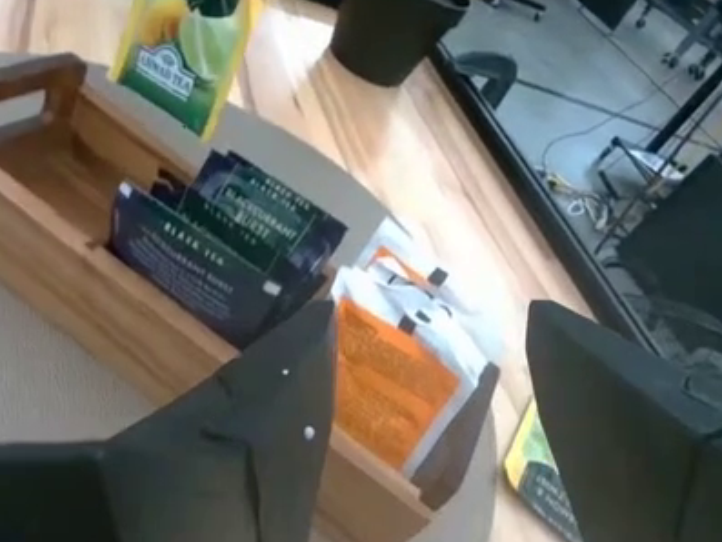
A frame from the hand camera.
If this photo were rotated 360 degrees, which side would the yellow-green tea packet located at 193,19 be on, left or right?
left

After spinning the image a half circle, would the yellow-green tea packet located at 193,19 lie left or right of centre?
right

